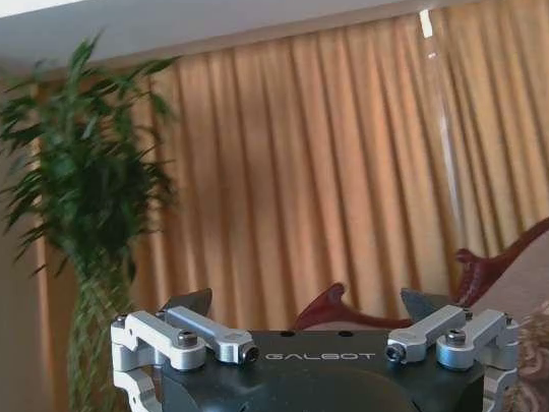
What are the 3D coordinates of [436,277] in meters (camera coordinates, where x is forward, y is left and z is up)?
(2.182, -0.896, -0.393)

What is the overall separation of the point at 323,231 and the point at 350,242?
0.164 meters

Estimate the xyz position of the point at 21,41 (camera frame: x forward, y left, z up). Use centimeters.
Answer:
(204.7, 127.8, 83.5)

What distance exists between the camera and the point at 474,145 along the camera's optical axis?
223.9 cm

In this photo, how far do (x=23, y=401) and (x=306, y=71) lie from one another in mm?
2486

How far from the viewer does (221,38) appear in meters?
2.387

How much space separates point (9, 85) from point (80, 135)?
1171mm

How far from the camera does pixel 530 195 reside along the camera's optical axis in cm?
219.0

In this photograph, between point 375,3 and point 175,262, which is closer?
point 375,3

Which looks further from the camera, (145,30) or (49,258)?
(49,258)

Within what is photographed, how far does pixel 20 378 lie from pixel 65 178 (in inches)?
53.07

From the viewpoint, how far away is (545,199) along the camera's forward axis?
216.9cm

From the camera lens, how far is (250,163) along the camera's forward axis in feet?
7.958

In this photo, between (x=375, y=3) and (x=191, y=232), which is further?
(x=191, y=232)

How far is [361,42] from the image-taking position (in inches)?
93.85

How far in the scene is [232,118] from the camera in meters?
2.465

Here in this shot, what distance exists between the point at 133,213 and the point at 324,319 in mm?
933

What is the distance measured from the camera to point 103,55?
2.297m

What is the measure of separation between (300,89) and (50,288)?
1.961 m

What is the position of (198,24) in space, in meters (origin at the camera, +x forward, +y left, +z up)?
(2.093, 0.395, 0.947)

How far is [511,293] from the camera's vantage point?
5.241 ft
